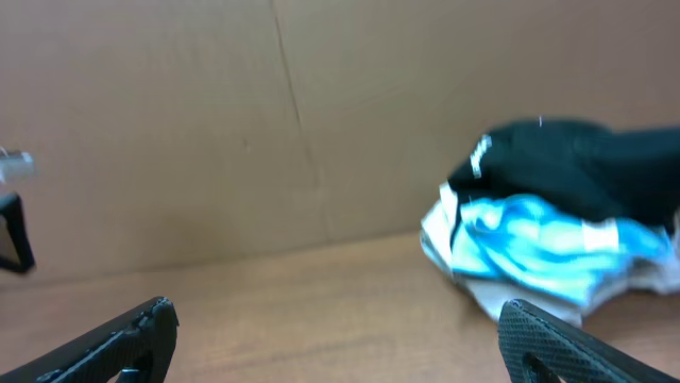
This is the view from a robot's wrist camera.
Q1. side-to-side offset of the black cloth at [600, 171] from fingertips
A1. 242 millimetres to the right

Q2. How much more must the gripper move forward for its fingers to be level with the black cloth?
A2. 224 millimetres

